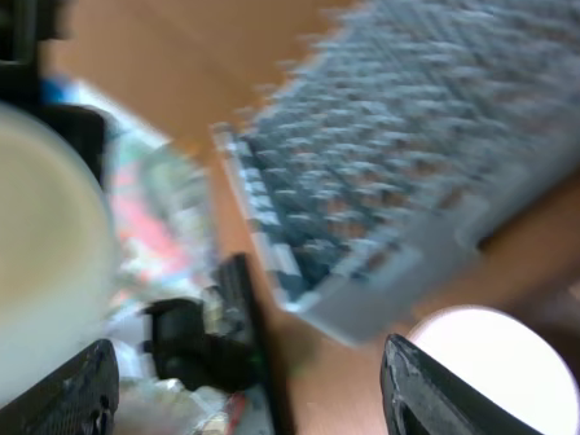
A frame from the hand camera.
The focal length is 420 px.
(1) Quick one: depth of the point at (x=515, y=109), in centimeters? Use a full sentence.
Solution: The camera is separated from the point at (x=515, y=109) by 45.9 cm.
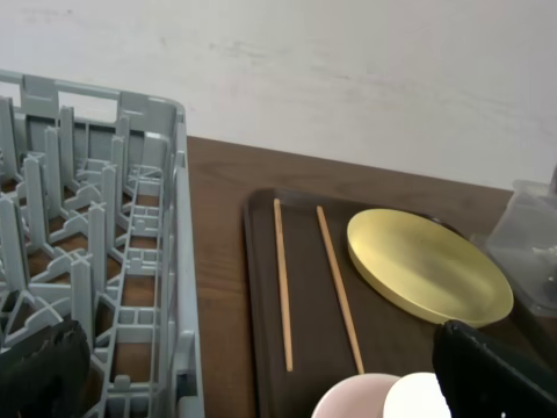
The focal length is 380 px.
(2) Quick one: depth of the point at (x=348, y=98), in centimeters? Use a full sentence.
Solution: The camera is separated from the point at (x=348, y=98) by 60.2 cm.
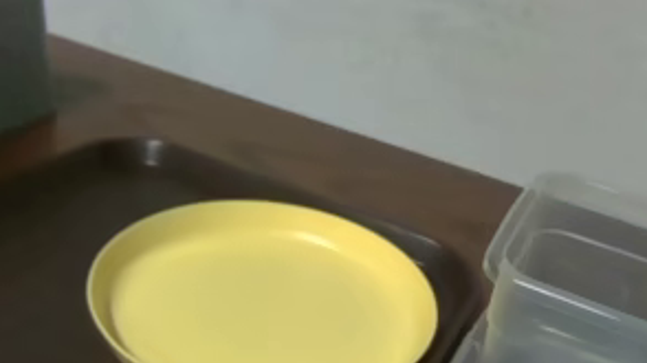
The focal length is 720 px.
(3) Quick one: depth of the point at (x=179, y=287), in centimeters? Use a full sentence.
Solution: The camera is separated from the point at (x=179, y=287) by 40.6 cm.
